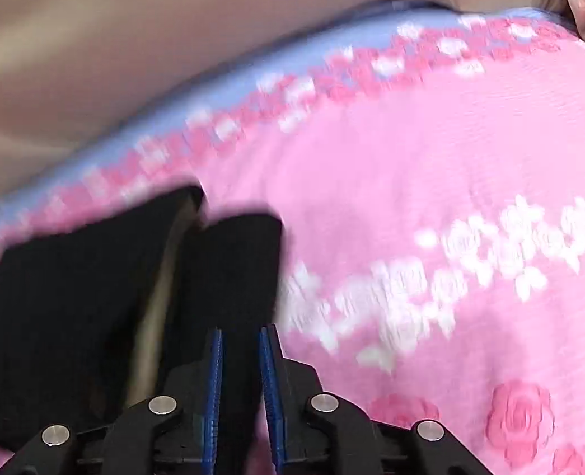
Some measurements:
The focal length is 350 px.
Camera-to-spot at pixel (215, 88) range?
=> 44.4 cm
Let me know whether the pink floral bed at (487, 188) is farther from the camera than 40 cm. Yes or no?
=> no
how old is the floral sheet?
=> Can't tell the sheet's age from a photo.
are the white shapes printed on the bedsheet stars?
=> No, the white shapes on the sheet are flowers.
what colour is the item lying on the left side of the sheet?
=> It's black, with a beige strip running through it.
